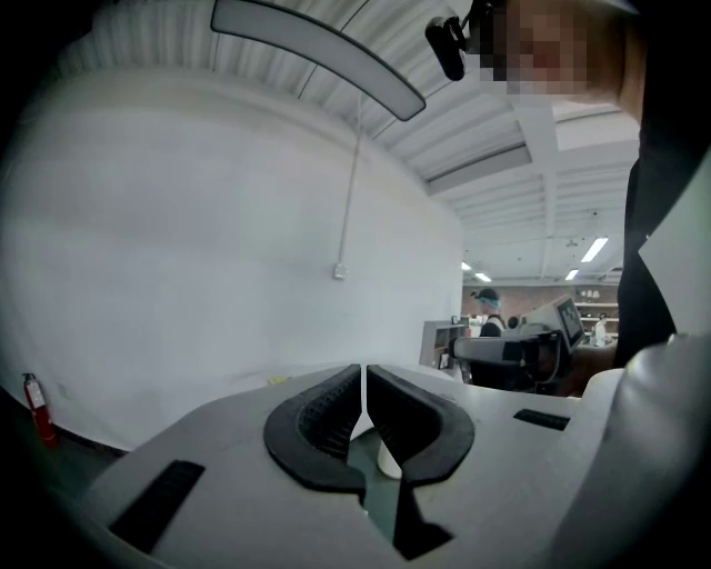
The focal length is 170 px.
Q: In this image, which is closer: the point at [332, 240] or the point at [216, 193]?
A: the point at [216, 193]
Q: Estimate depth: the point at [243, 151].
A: 68.7 centimetres
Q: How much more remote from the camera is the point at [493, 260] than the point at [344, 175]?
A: 262.1 centimetres
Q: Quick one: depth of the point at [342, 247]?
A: 106.9 centimetres
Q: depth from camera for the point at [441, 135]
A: 107.7 centimetres
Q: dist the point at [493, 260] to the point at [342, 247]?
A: 451.7 centimetres
